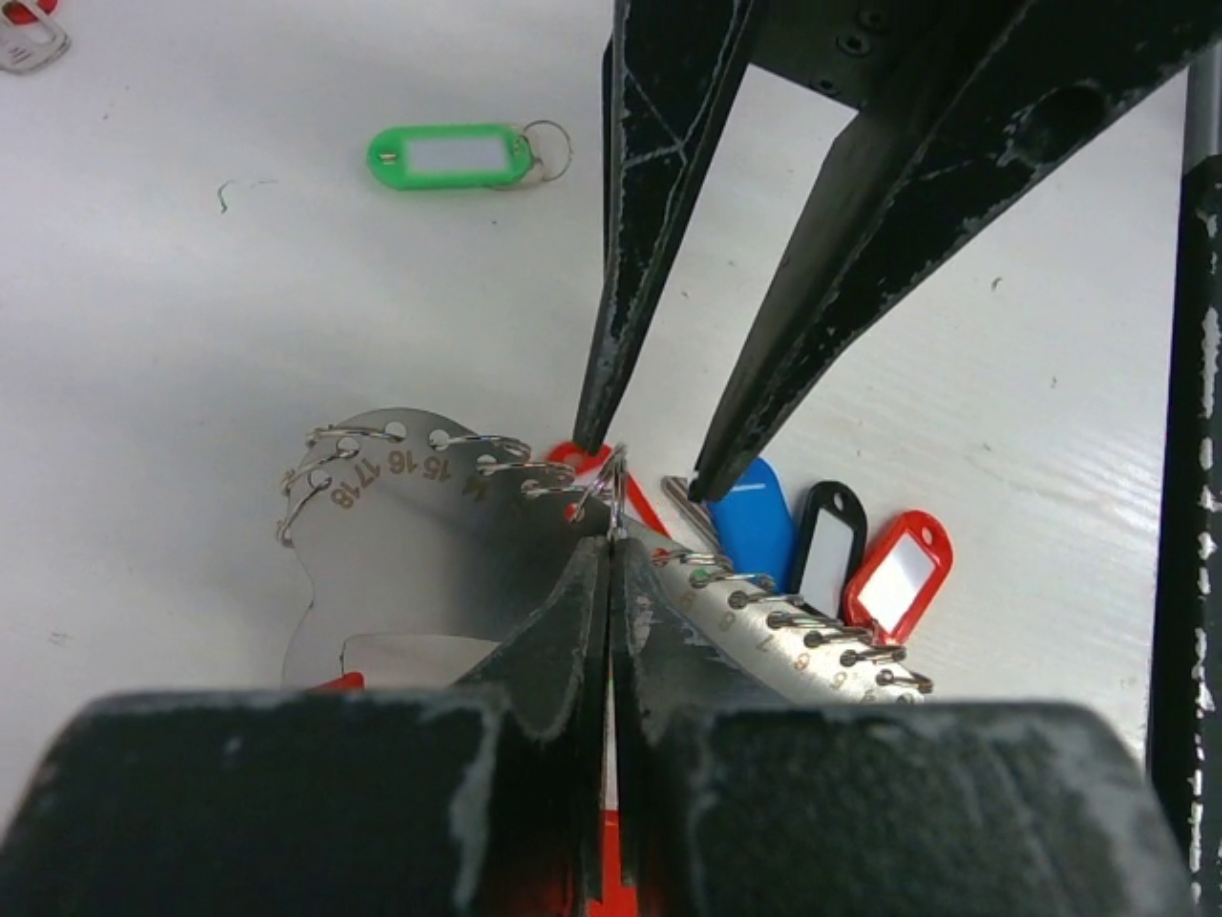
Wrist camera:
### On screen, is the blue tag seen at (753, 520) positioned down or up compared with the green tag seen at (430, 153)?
Down.

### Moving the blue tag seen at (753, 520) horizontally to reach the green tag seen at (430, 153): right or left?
Left.

